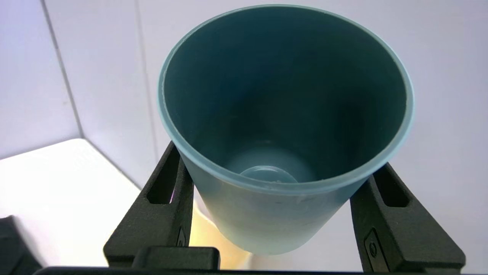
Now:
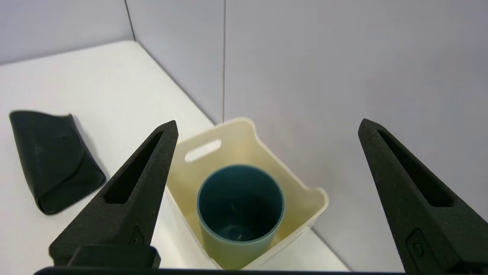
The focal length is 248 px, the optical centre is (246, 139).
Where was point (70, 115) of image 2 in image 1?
[11, 217]
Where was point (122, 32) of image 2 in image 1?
[69, 131]
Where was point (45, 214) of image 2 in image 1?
out of view
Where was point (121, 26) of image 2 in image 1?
[69, 126]
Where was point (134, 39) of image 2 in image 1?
[82, 136]
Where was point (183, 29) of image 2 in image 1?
[123, 128]
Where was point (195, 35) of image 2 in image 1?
[133, 132]
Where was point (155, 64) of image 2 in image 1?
[101, 156]
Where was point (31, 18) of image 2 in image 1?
out of view
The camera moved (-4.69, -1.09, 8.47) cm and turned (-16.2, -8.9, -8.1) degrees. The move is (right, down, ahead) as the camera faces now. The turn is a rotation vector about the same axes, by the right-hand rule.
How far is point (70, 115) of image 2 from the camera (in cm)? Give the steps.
Match in image 1: (11, 217)
Lens distortion: small
Without the rotation = (11, 217) rotated by (16.2, 8.9, 8.1) degrees = (77, 114)
Parallax in x = 77 - 70 = 7 px, too small to triangulate
Estimated depth ≈ 39.3 cm
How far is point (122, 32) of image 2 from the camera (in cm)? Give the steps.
Match in image 1: (69, 131)
Lens distortion: small
Without the rotation = (69, 131) rotated by (16.2, 8.9, 8.1) degrees = (121, 40)
Parallax in y = 40 - 32 = 8 px, too small to triangulate
Estimated depth ≈ 60.7 cm
